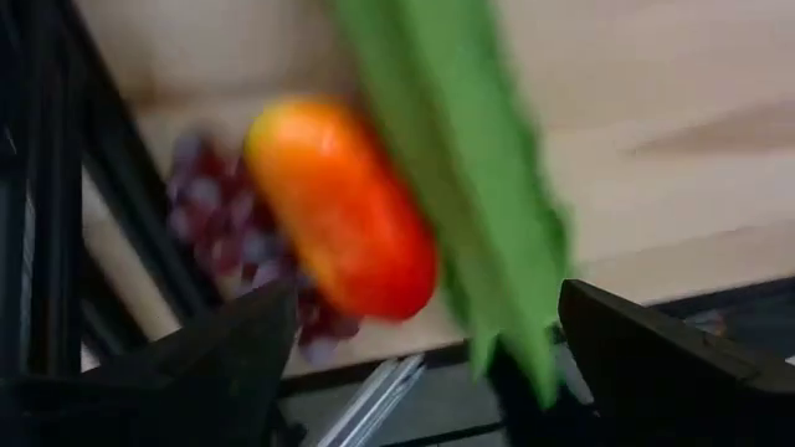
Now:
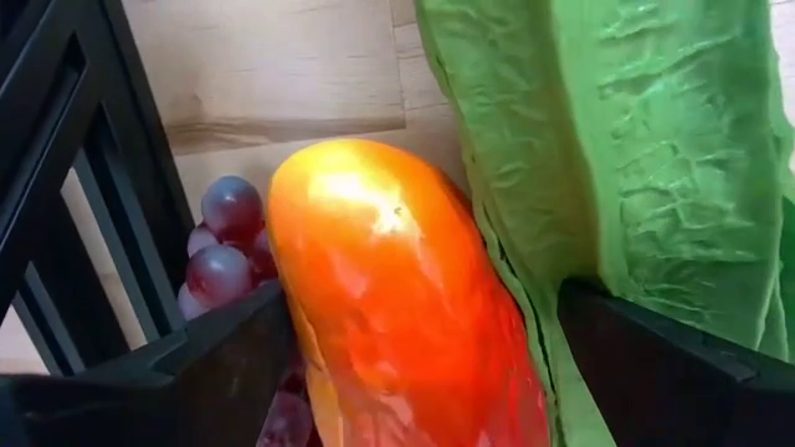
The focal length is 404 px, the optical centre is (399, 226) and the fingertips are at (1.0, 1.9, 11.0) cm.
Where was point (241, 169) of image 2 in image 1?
[193, 123]
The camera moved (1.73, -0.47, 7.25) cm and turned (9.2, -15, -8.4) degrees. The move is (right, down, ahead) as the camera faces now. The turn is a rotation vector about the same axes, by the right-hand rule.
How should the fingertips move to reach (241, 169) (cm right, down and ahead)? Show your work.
Match in image 1: (193, 123)
Lens distortion: small
Corrected for the turn = (193, 123) rotated by (-9.2, 15, 8.4) degrees = (327, 177)
Disparity in x = 327 - 241 = 86 px
Pixels from centre = 327 - 399 = -72 px
Depth = (focal length * move right - pixels from centre * move ahead) / disparity = (404 * 1.73 - (-72) * 7.25) / 86 = (698.92 - (-522)) / 86 = 1220.92 / 86 = 14.2 cm
Right of the camera = (x - centre x) * depth / focal length = (241 - 399) * 14.2 / 404 = -5.6 cm
Down from the camera = (y - centre y) * depth / focal length = (169 - 226) * 14.2 / 404 = -2.0 cm
Offset = (right, down, depth) - fingertips = (-5.6, -2.0, 14.2) - (1.0, 1.9, 11.0) = (-6.6, -3.9, 3.2) cm
Would closing now pinch that exact spot? no
